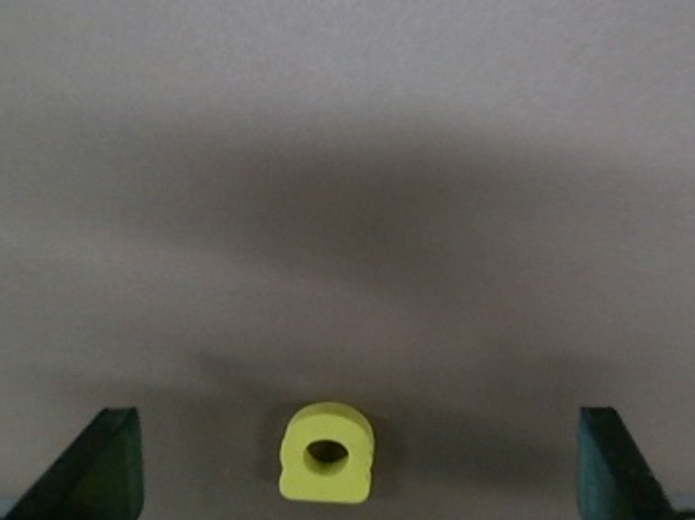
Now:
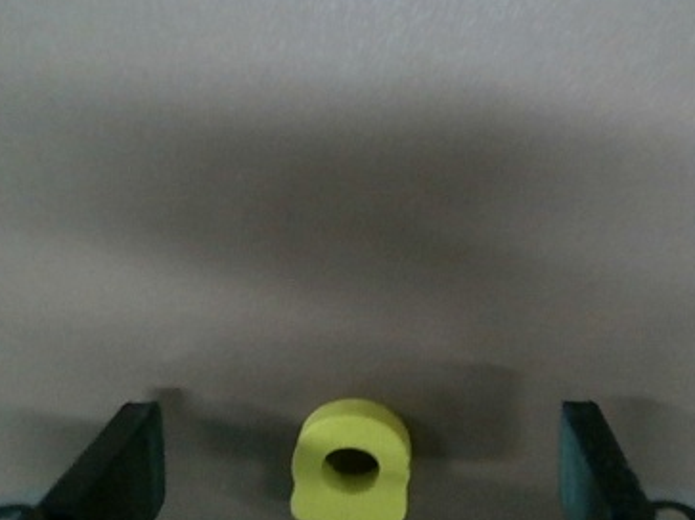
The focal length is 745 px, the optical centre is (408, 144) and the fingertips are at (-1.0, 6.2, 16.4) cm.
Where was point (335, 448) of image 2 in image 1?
[314, 440]
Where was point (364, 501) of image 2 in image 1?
[336, 481]
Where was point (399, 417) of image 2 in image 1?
[365, 417]
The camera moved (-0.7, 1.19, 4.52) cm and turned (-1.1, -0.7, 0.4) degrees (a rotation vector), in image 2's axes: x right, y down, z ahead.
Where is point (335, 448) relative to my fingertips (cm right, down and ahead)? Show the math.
In image 1: (314, 440)
Lens distortion: small
With the camera's turn undone = (314, 440) rotated by (1.1, 0.7, -0.4) degrees = (326, 424)
Parallax in y = 424 - 448 = -24 px
Pixels from centre = 424 - 144 = 280 px
Depth = (focal length * move down - pixels from centre * move ahead) / parallax = (745 * 1.19 - 280 * 4.52) / (-24) = (886.55 - 1265.6) / (-24) = -379.05 / (-24) = 15.8 cm
Right of the camera = (x - centre x) * depth / focal length = (335 - 408) * 15.8 / 745 = -1.5 cm
Down from the camera = (y - centre y) * depth / focal length = (448 - 144) * 15.8 / 745 = 6.4 cm
From the fingertips = (right, down, depth) - fingertips = (-1.5, 6.4, 15.8) - (-1.0, 6.2, 16.4) = (-0.5, 0.2, -0.6) cm
Between the fingers? yes
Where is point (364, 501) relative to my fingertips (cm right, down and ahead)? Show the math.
In image 1: (336, 481)
Lens distortion: small
With the camera's turn undone = (336, 481) rotated by (1.1, 0.7, -0.4) degrees = (348, 464)
Parallax in y = 464 - 501 = -37 px
Pixels from centre = 464 - 144 = 320 px
Depth = (focal length * move down - pixels from centre * move ahead) / parallax = (745 * 1.19 - 320 * 4.52) / (-37) = (886.55 - 1446.4) / (-37) = -559.85 / (-37) = 15.1 cm
Right of the camera = (x - centre x) * depth / focal length = (364 - 408) * 15.1 / 745 = -0.9 cm
Down from the camera = (y - centre y) * depth / focal length = (501 - 144) * 15.1 / 745 = 7.2 cm
From the fingertips = (right, down, depth) - fingertips = (-0.9, 7.2, 15.1) - (-1.0, 6.2, 16.4) = (0.1, 1.0, -1.3) cm
Between the fingers? maybe
